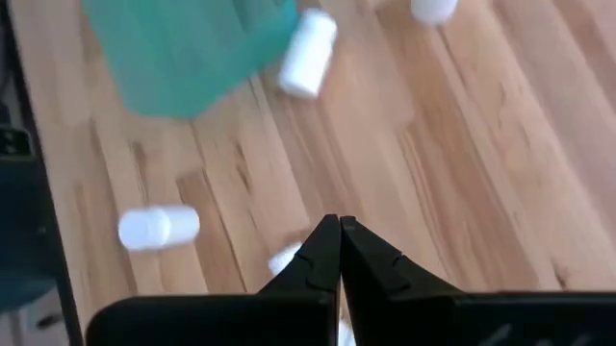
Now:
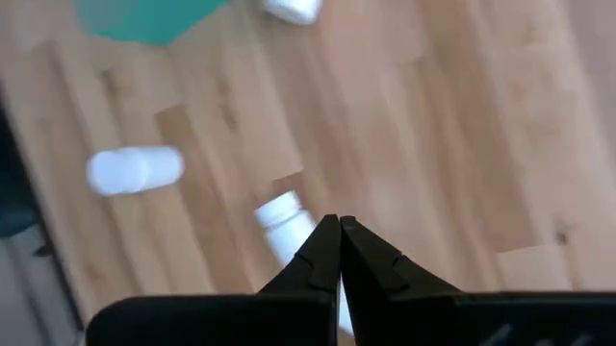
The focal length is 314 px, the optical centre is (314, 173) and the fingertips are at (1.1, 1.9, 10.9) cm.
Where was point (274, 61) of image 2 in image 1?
[284, 131]
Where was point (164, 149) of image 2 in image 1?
[183, 208]
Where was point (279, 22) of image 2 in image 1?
[289, 98]
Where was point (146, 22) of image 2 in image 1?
[177, 102]
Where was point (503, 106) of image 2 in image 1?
[489, 161]
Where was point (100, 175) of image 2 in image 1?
[126, 233]
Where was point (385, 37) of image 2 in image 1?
[380, 107]
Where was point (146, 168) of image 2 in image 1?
[168, 225]
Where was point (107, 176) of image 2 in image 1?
[132, 233]
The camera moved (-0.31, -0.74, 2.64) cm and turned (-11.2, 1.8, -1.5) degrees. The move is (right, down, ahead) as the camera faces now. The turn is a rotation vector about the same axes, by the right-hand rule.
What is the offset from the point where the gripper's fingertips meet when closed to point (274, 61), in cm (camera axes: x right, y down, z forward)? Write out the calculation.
Match in image 1: (284, 131)
Lens distortion: small
Without the rotation = (284, 131) rotated by (11.2, -1.8, 1.5) degrees = (274, 65)
Shift in y = 65 − 61 = 4 px, too small to triangulate
Depth ≈ 28.0 cm
Right of the camera = (x − centre x) × depth / focal length = (274 − 314) × 28.0 / 314 = -3.6 cm
Down from the camera = (y − centre y) × depth / focal length = (61 − 173) × 28.0 / 314 = -10.0 cm
From the fingertips = (right, down, depth) − fingertips = (-3.6, -10.0, 28.0) − (1.1, 1.9, 10.9) = (-4.7, -11.9, 17.1) cm
Would closing now pinch that exact spot? no
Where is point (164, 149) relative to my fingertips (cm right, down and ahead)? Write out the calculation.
Match in image 1: (183, 208)
Lens distortion: small
Without the rotation = (183, 208) rotated by (11.2, -1.8, 1.5) degrees = (171, 143)
Shift in x = 171 − 164 = 7 px, too small to triangulate
Depth ≈ 29.8 cm
Right of the camera ≈ -14.4 cm
Down from the camera ≈ -2.3 cm
From the fingertips = (right, down, depth) − fingertips = (-14.4, -2.3, 29.8) − (1.1, 1.9, 10.9) = (-15.5, -4.2, 18.9) cm
Would closing now pinch that exact spot? no
